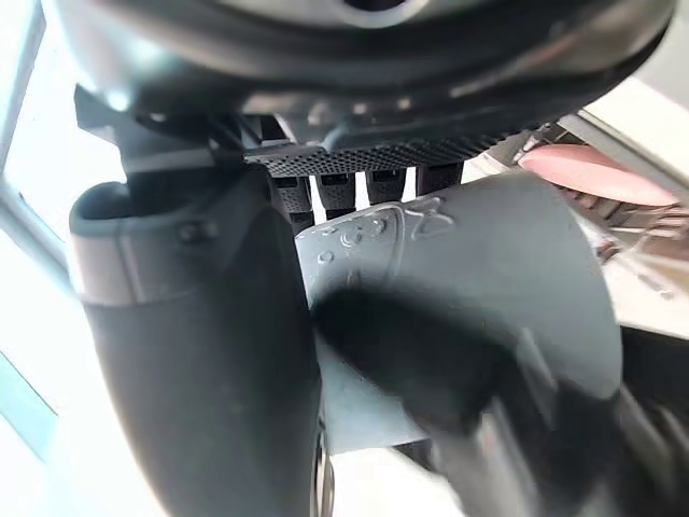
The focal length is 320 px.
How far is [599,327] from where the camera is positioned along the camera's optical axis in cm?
6.7

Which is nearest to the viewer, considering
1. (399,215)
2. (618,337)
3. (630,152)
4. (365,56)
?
(365,56)

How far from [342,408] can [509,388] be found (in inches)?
1.44

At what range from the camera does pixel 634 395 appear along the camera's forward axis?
0.060 metres

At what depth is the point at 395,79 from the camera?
4.5 centimetres

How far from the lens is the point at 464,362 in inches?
2.57

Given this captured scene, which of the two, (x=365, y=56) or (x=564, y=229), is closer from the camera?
(x=365, y=56)

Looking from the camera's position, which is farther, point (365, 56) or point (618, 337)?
point (618, 337)

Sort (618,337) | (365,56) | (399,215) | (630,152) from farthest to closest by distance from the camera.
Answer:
(630,152)
(399,215)
(618,337)
(365,56)

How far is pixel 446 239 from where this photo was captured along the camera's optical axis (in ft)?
0.258

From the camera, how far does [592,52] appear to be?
43 millimetres

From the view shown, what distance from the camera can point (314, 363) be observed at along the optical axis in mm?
70

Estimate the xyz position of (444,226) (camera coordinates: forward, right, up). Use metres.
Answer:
(0.080, 0.023, 0.009)

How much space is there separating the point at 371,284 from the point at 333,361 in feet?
0.065

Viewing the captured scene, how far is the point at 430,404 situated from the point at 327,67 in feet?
0.206

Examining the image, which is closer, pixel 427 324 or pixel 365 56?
pixel 365 56

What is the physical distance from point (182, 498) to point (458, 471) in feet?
0.161

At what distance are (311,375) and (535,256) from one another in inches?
2.20

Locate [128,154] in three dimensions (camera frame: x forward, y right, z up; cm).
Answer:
(4.7, -3.3, 1.6)

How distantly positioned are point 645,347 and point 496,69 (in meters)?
0.060

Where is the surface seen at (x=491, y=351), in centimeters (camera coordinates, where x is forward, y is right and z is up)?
(6.5, 2.8, -1.8)

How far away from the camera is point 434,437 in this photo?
68mm

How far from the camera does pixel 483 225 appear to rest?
7.8 cm
